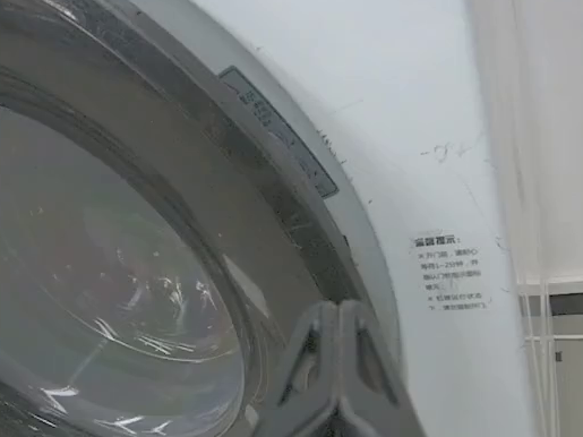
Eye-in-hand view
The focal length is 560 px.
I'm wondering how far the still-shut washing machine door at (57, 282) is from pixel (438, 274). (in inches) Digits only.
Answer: 12.3
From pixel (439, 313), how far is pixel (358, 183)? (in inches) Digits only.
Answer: 3.3
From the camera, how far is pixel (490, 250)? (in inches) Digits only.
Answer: 10.3
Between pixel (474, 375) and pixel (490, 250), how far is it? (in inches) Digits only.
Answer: 3.3
